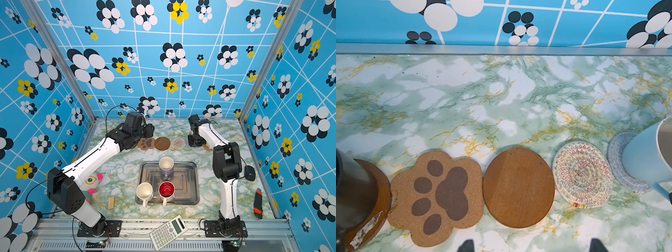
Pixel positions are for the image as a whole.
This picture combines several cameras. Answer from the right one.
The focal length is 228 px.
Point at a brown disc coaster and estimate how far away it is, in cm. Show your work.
Position in the image: (518, 187)
Opposite edges: (484, 202), (552, 174)
Span in pixels = √((552 - 484)² + (202 - 174)²) = 74 px
True span ≈ 11.0 cm
Depth = focal length · true span / span in pixels = 228 · 11.0 / 74 = 33.9 cm
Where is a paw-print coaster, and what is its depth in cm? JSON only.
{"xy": [438, 197], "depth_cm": 31.6}
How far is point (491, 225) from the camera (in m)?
0.321
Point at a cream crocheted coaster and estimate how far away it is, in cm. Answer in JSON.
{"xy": [582, 174], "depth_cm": 37.8}
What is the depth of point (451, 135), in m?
0.361
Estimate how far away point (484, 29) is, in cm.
45.0
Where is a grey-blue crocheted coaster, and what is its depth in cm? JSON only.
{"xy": [616, 156], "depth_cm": 40.7}
